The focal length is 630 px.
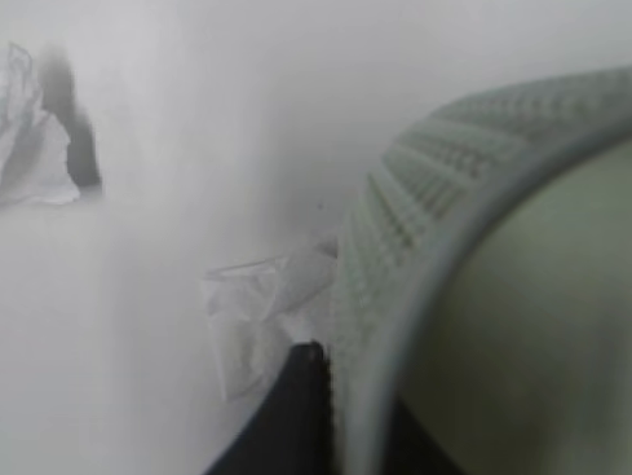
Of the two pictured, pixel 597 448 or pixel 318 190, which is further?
pixel 318 190

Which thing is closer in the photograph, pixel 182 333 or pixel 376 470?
pixel 376 470

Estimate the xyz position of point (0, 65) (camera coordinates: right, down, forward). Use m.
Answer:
(-0.081, -0.044, 0.164)

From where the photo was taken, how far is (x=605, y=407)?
166 mm

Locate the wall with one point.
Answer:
[421,194]

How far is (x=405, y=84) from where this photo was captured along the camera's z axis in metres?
0.20

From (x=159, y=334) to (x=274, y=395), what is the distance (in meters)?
0.12

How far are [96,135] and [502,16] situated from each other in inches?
5.09

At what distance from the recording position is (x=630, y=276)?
0.16 metres

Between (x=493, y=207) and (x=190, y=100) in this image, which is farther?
(x=190, y=100)

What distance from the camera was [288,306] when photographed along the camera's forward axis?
20.3 centimetres

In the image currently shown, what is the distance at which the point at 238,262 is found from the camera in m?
0.20

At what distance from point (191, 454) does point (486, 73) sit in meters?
0.16

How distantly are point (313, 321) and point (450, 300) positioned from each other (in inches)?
2.45

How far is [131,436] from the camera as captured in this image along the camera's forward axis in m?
0.21

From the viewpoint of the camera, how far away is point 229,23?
0.620ft

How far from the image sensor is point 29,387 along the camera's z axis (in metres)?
0.20

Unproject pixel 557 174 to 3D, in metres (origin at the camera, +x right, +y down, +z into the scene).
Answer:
(0.058, -0.015, 0.152)
